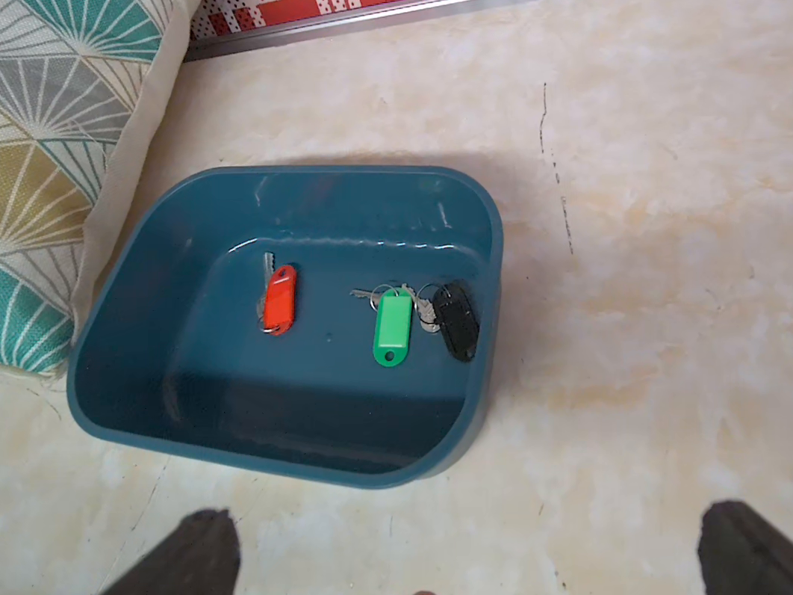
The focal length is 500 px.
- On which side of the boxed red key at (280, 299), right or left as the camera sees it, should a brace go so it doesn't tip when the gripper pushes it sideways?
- Left.
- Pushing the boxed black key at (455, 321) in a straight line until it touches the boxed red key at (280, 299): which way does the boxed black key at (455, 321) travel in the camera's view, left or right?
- Left.
